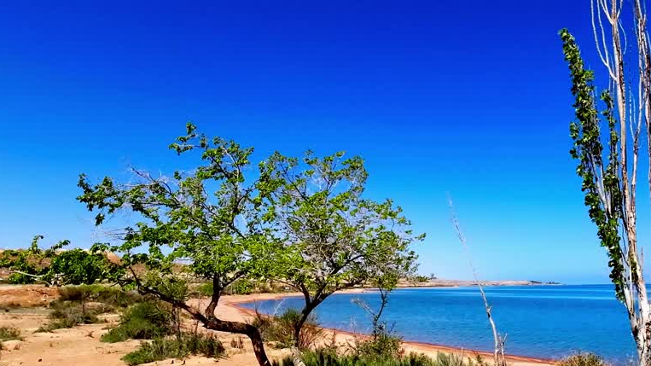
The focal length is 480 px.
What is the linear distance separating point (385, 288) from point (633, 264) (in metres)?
4.82

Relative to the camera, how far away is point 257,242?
7377mm

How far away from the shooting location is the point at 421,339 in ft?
91.1

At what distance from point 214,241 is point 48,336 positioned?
1803 centimetres

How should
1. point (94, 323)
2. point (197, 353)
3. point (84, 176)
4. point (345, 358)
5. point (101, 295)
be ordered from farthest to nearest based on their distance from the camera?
point (101, 295)
point (94, 323)
point (197, 353)
point (345, 358)
point (84, 176)

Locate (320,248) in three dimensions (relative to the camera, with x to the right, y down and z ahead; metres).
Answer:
(-0.04, 1.13, 8.18)

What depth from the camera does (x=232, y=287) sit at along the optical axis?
770 cm

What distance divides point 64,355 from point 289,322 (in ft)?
25.5

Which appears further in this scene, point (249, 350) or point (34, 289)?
point (34, 289)

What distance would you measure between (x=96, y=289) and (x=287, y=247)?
2.91 m

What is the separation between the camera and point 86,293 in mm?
37471

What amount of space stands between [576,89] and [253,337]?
24.9ft

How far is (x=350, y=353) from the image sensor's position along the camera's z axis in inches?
571

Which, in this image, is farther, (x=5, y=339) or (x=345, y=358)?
(x=5, y=339)

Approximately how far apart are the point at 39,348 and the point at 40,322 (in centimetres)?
974

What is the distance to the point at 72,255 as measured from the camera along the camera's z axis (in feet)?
23.9

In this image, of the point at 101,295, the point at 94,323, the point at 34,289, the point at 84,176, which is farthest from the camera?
the point at 34,289

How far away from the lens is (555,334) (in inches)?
1163

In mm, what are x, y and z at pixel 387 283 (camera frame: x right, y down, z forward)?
(1271, 1995, 9313)

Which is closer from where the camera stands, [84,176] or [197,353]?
[84,176]

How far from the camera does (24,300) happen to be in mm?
39501

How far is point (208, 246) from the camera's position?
289 inches

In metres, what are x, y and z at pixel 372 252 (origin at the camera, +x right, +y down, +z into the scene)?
(0.85, 1.21, 8.23)
